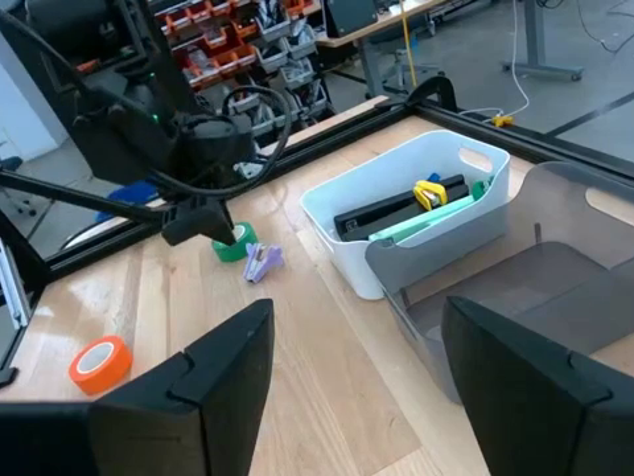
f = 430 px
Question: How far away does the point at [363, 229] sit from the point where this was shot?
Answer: 473 mm

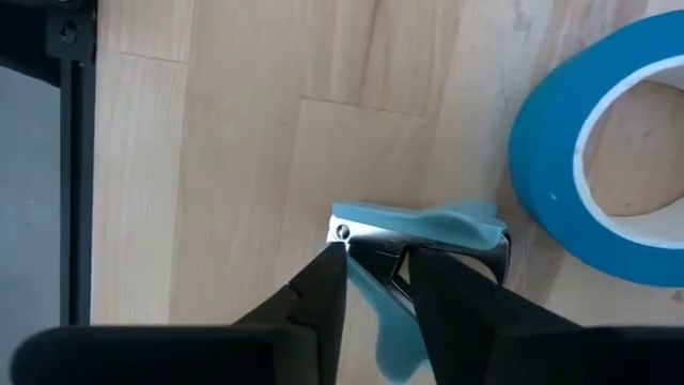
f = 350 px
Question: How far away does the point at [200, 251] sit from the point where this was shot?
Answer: 132 mm

